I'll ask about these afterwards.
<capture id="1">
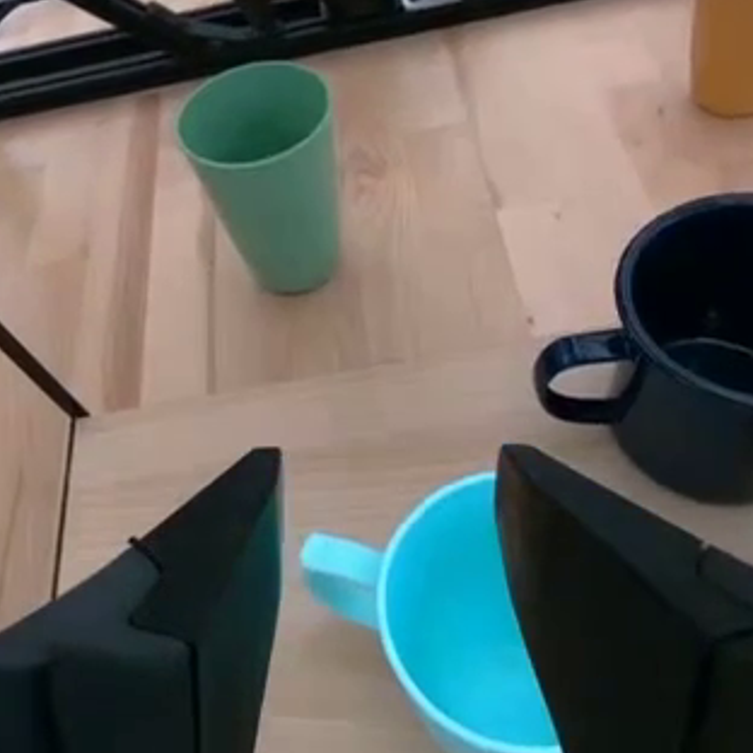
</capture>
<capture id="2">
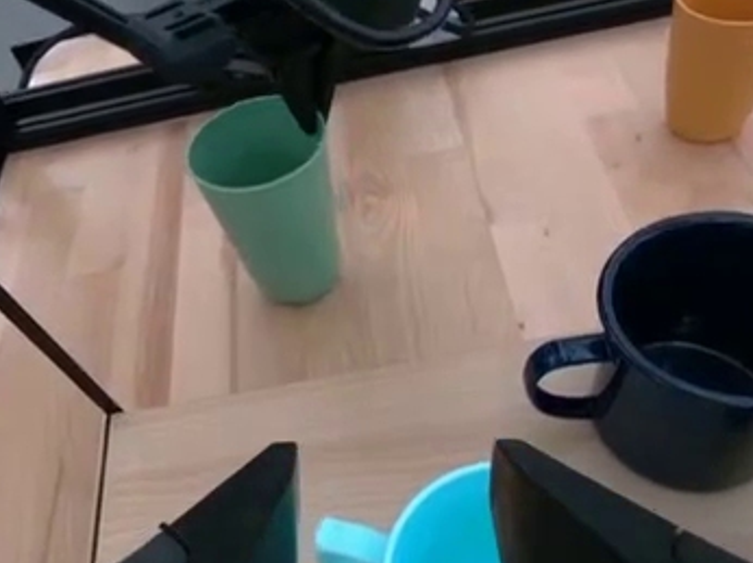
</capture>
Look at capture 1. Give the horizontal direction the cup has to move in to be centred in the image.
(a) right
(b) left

a

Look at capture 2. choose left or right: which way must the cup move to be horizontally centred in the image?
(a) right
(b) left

a

